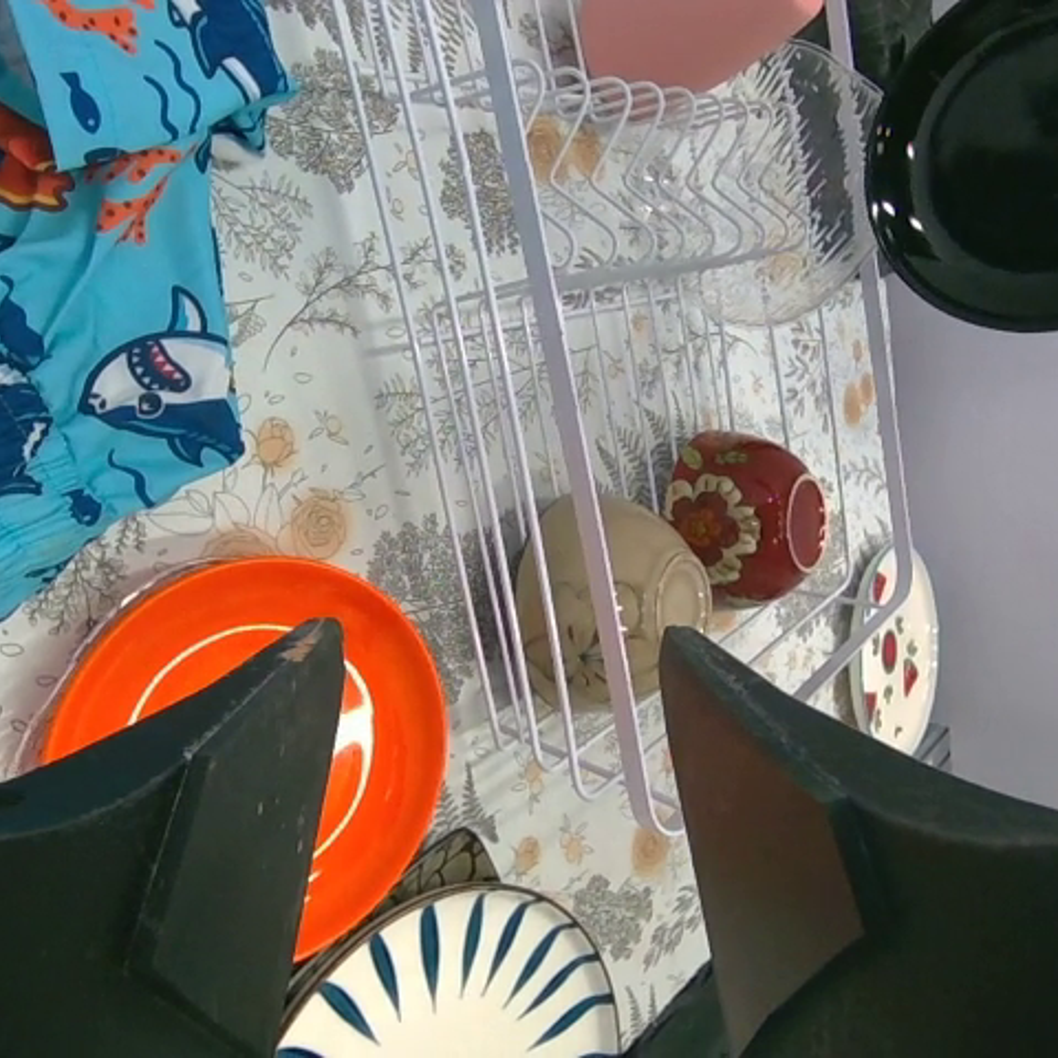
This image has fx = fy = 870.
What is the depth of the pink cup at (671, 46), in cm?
43.7
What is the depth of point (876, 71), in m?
0.641
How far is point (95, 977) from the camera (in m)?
0.064
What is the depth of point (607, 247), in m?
0.507
